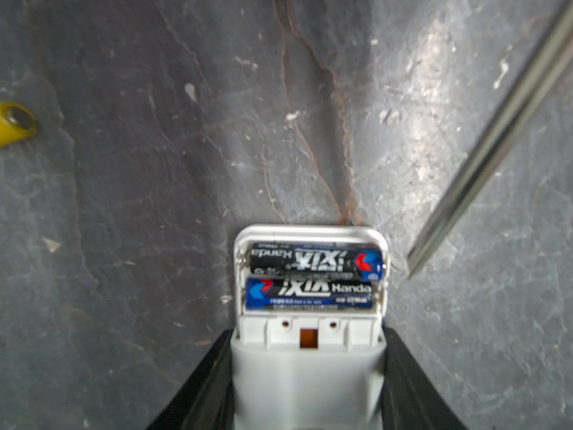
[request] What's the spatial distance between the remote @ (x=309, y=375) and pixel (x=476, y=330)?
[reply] The distance is about 7.0 cm.
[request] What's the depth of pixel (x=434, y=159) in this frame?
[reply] It's roughly 7.9 cm from the lens.
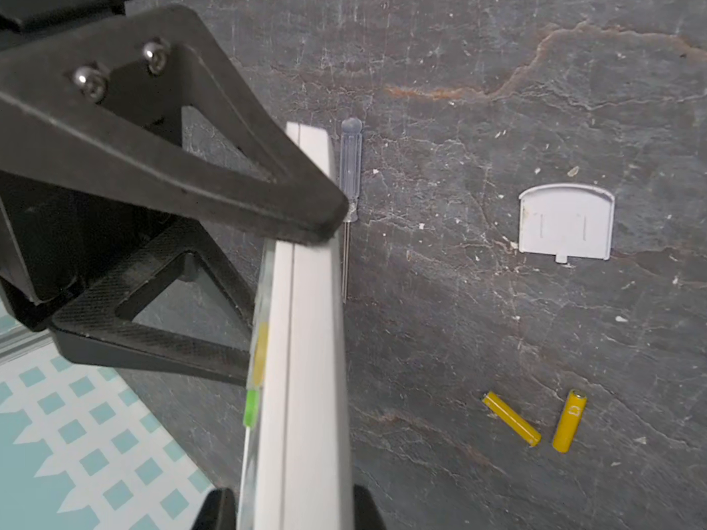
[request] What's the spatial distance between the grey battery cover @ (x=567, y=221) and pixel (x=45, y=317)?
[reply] The distance is about 28.4 cm.
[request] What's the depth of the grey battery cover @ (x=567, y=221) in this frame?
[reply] It's roughly 29.5 cm from the lens.
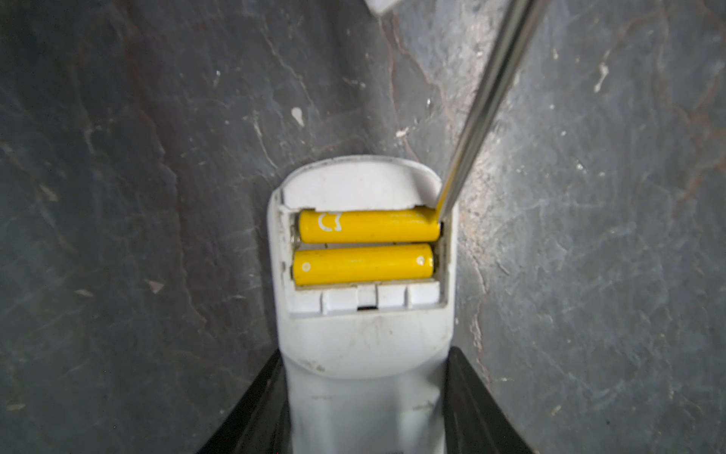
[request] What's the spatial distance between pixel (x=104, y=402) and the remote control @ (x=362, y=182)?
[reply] The distance is about 12.7 cm.
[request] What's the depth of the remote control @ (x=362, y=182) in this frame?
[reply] It's roughly 7.5 cm from the lens.
